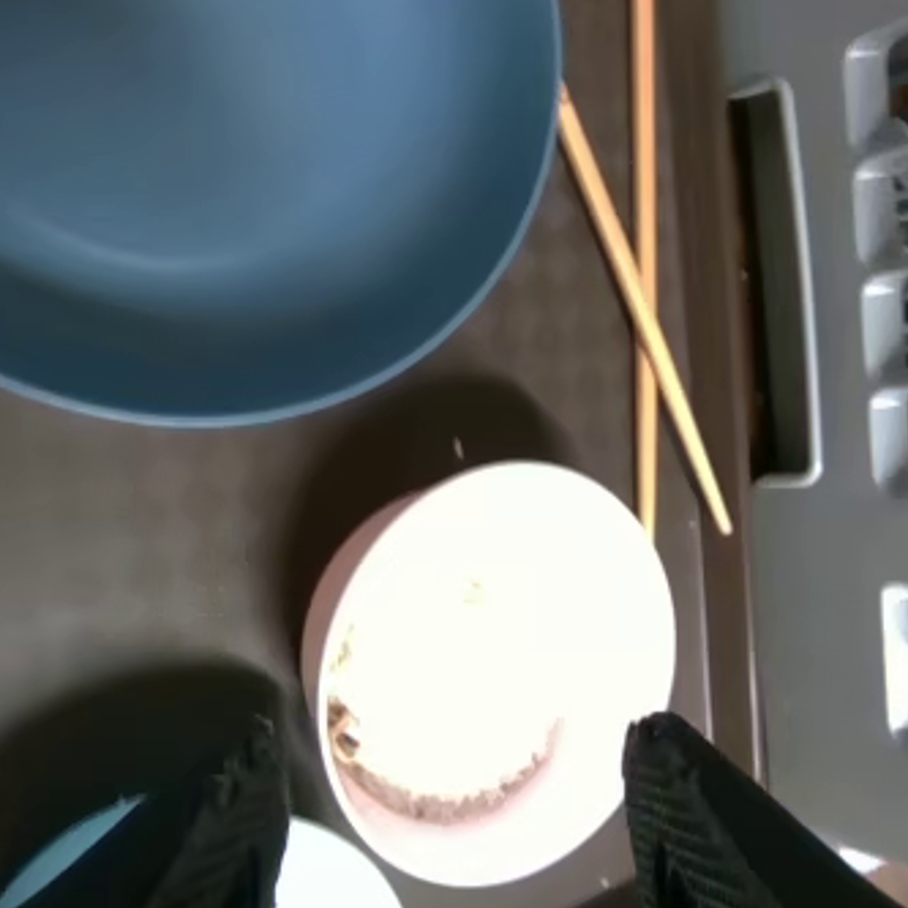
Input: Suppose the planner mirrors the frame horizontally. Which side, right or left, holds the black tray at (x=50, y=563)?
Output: Right.
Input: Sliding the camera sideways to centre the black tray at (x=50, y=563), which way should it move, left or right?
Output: Left.
